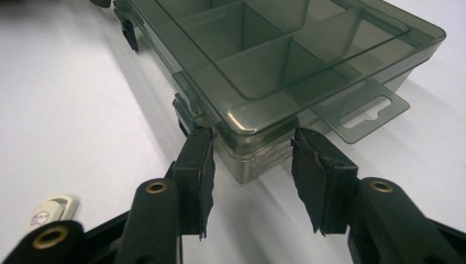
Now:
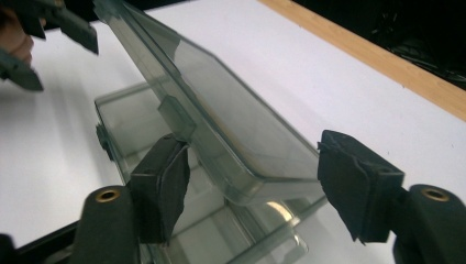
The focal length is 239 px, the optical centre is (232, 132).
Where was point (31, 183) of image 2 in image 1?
[41, 72]
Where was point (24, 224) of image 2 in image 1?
[36, 109]
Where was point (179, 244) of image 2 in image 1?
hidden
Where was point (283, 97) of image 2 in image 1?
out of view
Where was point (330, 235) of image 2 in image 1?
[414, 120]
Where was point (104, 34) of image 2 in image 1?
out of view
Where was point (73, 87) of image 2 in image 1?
out of view
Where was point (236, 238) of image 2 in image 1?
hidden
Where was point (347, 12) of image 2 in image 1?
out of view
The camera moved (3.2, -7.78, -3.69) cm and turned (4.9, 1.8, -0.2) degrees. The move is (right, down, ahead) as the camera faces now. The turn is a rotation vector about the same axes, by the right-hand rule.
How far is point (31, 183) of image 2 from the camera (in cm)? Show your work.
Match in image 1: (41, 72)
Lens distortion: small
Without the rotation = (41, 72) rotated by (-4.9, -1.8, 0.2) degrees = (32, 91)
Parallax in y = 91 − 183 = -92 px
Pixels from centre = 91 − 132 = -41 px
Depth = (focal length × move down − pixels from centre × move ahead) ÷ parallax = (239 × (-7.78) − (-41) × (-3.69)) ÷ (-92) = (-1859.42 − 151.29) ÷ (-92) = -2010.71 ÷ (-92) = 21.9 cm
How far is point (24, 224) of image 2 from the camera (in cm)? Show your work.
Match in image 1: (36, 109)
Lens distortion: small
Without the rotation = (36, 109) rotated by (-4.9, -1.8, 0.2) degrees = (24, 128)
Parallax in y = 128 − 224 = -96 px
Pixels from centre = 128 − 132 = -4 px
Depth = (focal length × move down − pixels from centre × move ahead) ÷ parallax = (239 × (-7.78) − (-4) × (-3.69)) ÷ (-96) = (-1859.42 − 14.76) ÷ (-96) = -1874.18 ÷ (-96) = 19.5 cm
